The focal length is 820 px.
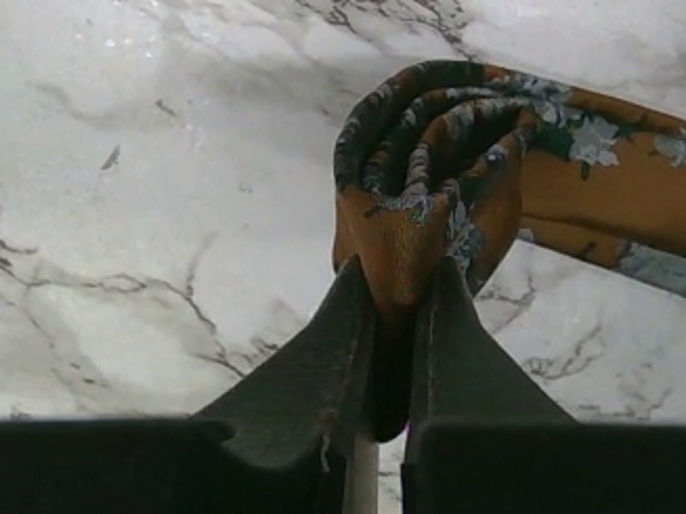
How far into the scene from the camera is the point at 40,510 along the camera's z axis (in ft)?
0.11

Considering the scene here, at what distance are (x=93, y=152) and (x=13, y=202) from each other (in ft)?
0.08

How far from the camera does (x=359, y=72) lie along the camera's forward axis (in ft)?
0.71

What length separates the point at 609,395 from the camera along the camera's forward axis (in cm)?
24.5

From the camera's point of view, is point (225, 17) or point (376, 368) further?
point (225, 17)

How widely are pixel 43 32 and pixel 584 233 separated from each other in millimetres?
151

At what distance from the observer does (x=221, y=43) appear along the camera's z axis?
212mm

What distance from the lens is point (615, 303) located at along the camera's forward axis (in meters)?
0.24

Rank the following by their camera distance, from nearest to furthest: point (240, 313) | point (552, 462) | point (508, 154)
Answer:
point (552, 462)
point (508, 154)
point (240, 313)

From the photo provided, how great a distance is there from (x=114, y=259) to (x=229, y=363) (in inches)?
1.66

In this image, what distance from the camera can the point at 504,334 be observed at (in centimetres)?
23.8

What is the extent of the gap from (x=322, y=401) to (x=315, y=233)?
0.14 metres

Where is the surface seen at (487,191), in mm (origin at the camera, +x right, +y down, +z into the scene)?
(29, -13, 160)

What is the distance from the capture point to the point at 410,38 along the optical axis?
0.21m

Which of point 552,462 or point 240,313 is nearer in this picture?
point 552,462

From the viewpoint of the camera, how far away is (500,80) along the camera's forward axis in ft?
0.68

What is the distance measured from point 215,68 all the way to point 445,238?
4.07 inches

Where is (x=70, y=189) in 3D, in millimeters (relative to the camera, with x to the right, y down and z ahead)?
(-70, -18, 222)

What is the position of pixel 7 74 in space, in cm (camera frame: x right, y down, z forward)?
(-8.3, -4.6, 21.3)

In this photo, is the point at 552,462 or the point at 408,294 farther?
the point at 408,294

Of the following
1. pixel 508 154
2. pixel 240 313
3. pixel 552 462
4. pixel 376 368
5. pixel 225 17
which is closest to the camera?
pixel 552 462

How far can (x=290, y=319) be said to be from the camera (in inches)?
9.22
